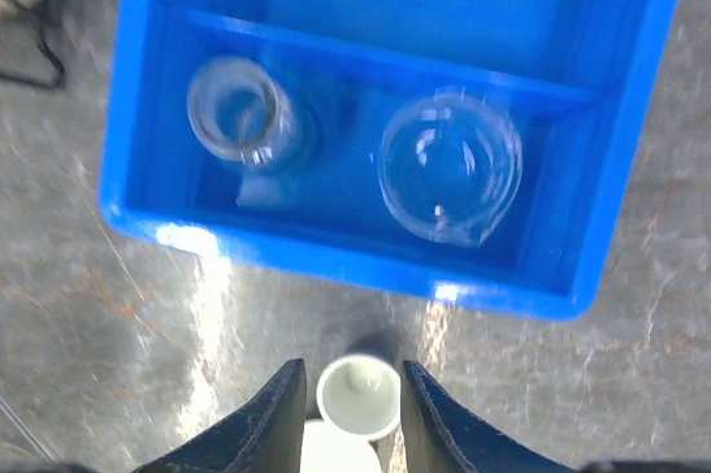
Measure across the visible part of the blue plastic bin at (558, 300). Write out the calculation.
Real span ≈ 19.8 cm
Edges: (109, 97), (633, 156)
Span in the image = √((633 − 109)² + (156 − 97)²) = 527 px
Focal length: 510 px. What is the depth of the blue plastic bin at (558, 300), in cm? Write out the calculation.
Depth = focal length × real span / span in the image = 510 × 19.8 / 527 = 19.2 cm
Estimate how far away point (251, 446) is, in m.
0.09
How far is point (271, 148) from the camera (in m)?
0.20
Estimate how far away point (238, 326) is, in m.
0.29
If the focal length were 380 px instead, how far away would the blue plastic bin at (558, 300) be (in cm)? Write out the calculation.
Depth = focal length × real span / span in the image = 380 × 19.8 / 527 = 14.3 cm
